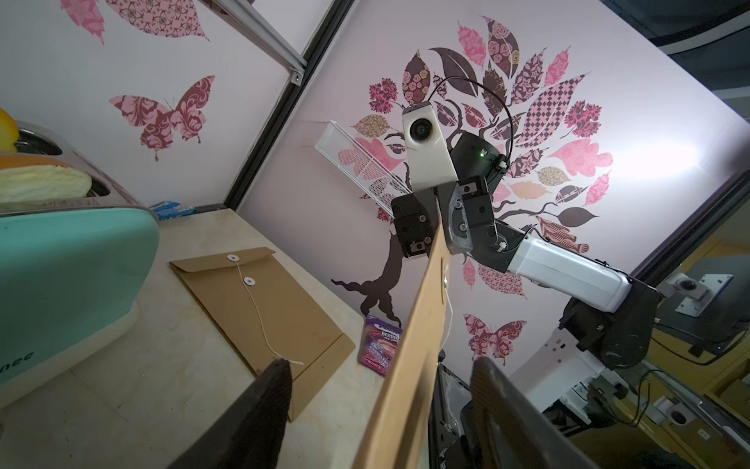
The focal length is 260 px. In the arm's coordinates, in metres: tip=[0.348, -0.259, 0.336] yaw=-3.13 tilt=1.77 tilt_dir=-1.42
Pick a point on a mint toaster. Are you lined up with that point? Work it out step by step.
Mint toaster: pixel (79, 246)
Going straight down, the gripper lands at: (377, 373)
Gap right in the picture ≈ -0.212 m
Gap up in the picture ≈ 0.128 m
Picture right, in the arm's axes = (cos(yaw), sin(yaw)) = (cos(-3.13), sin(-3.13)) = (-1.000, -0.012)
Picture up, in the arm's axes = (-sin(yaw), cos(yaw)) = (0.012, -1.000)
Move = gap right · picture right + gap up · picture up = -0.212 · (-1.000, -0.012) + 0.128 · (0.012, -1.000) = (0.214, -0.125) m
Goal = tip + move = (0.348, -0.259) + (0.214, -0.125) = (0.562, -0.384) m
Distance to move = √(0.214² + (-0.125)²) = 0.248 m
Lined up (within 0.02 m)? 0.248 ≥ 0.02, so no
